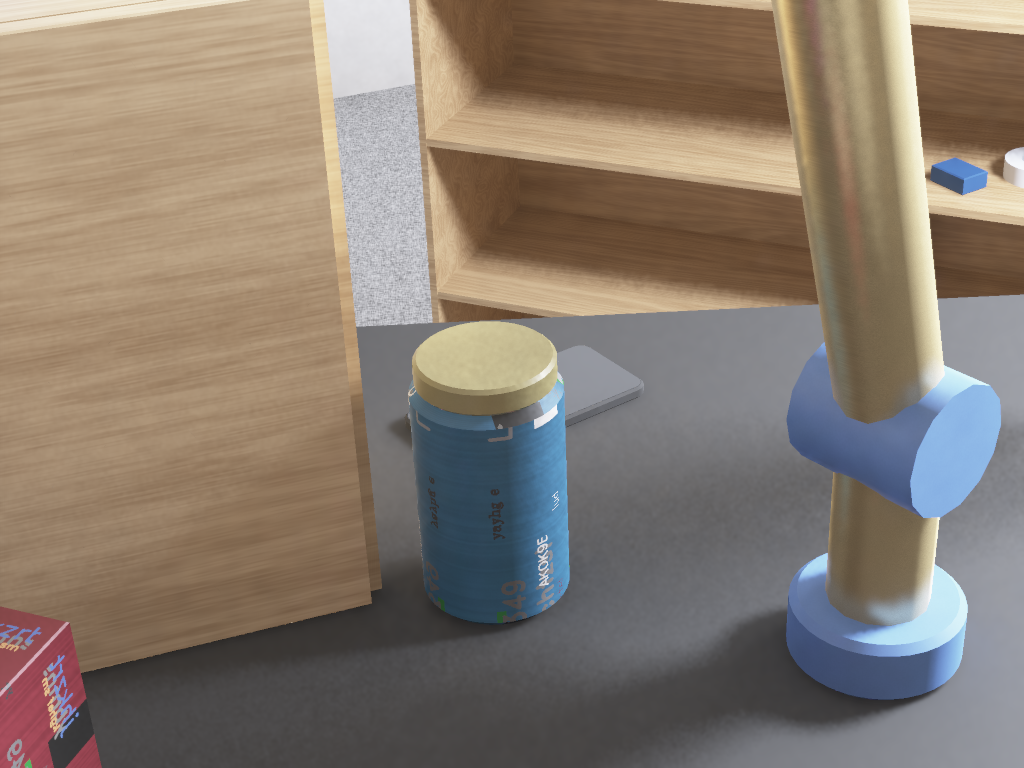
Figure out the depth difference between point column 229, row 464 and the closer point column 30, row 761 215 millimetres
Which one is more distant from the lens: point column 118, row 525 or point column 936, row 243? Point column 936, row 243
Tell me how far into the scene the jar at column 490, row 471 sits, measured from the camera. 841 millimetres
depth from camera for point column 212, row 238 781 millimetres
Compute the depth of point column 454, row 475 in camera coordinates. 846 millimetres
